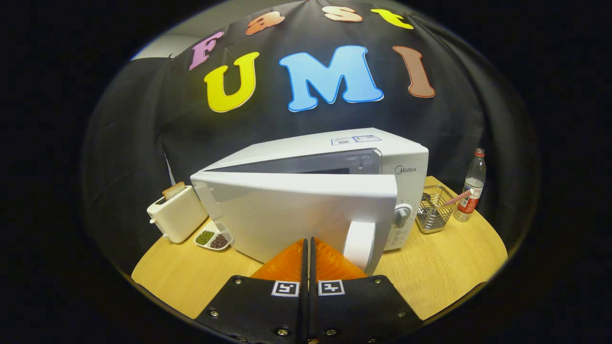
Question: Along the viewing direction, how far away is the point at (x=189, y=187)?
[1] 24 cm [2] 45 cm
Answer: 2

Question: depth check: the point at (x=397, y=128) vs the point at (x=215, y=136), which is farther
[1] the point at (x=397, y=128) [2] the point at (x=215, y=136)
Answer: 2

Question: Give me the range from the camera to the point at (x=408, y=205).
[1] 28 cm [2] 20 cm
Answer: 2

